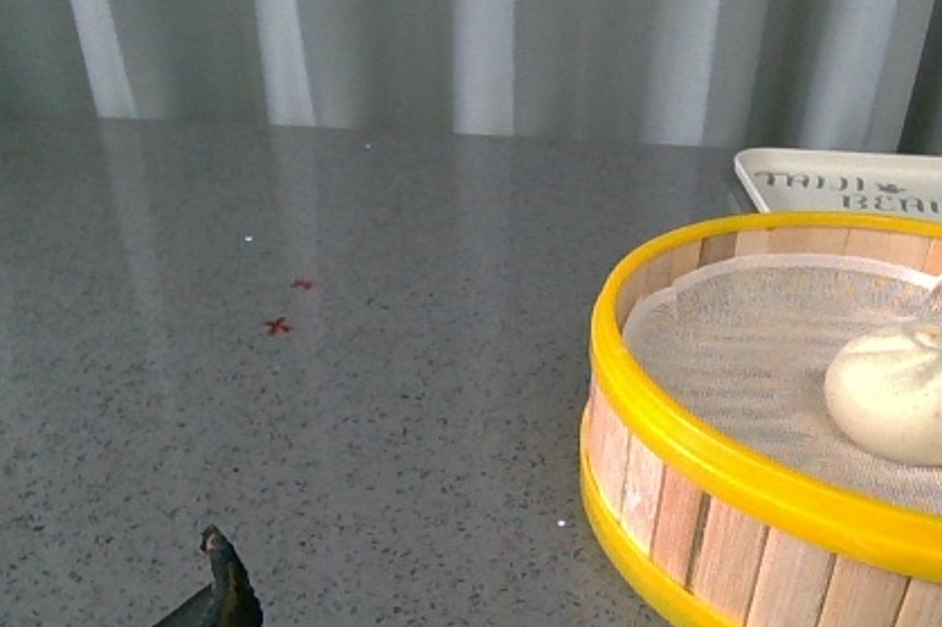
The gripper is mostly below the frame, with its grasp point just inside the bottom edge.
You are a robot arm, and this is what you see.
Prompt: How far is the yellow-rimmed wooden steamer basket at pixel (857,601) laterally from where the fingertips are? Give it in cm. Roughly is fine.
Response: right by 7

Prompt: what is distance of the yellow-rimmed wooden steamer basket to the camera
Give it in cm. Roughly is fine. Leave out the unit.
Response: 22

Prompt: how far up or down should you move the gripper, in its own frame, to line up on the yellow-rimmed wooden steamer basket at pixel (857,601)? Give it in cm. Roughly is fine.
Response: down by 8

